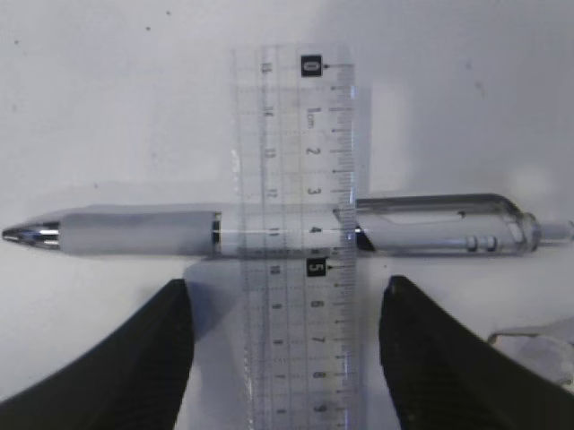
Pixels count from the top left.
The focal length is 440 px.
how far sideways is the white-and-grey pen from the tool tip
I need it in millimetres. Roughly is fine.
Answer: right: 49 millimetres
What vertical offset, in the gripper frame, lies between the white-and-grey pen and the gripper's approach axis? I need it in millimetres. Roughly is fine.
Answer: up: 19 millimetres
